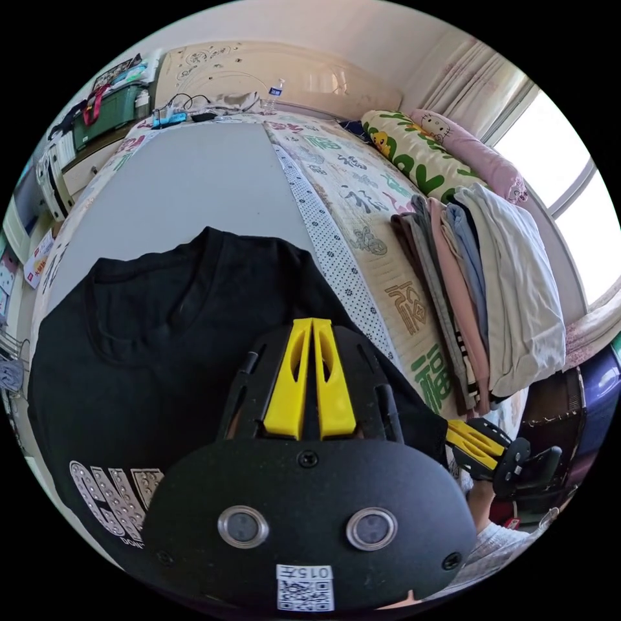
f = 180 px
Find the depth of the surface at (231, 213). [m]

0.231

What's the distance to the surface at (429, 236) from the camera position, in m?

0.275

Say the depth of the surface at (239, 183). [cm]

26.7

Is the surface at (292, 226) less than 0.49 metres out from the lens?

Yes.

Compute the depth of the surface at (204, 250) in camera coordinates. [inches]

7.0

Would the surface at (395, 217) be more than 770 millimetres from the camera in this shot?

No.

